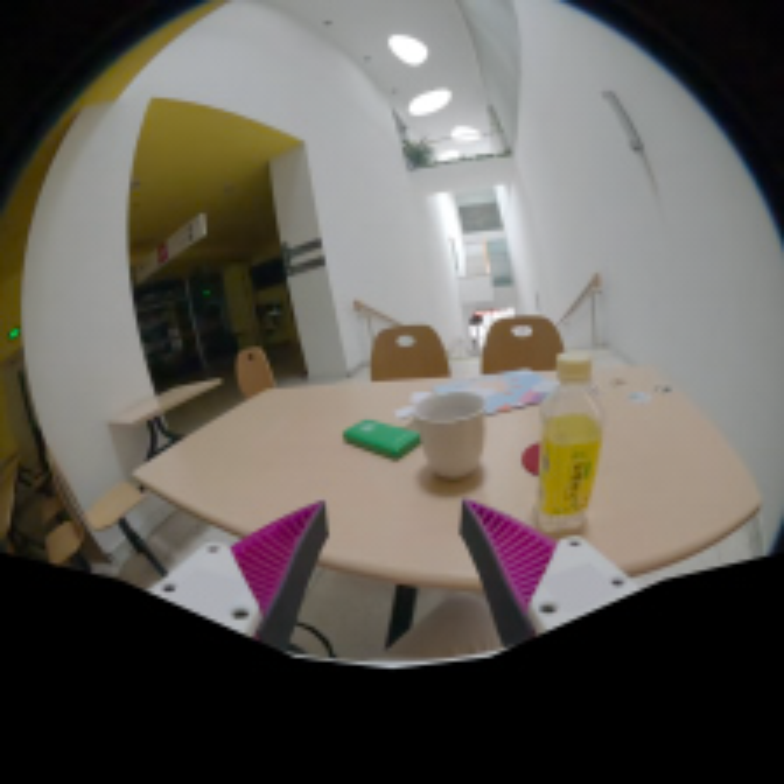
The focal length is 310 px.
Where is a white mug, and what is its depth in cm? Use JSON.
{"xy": [449, 425], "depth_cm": 32.4}
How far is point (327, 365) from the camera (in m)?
4.253
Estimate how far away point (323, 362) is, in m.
4.250
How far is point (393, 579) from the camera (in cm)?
25.0
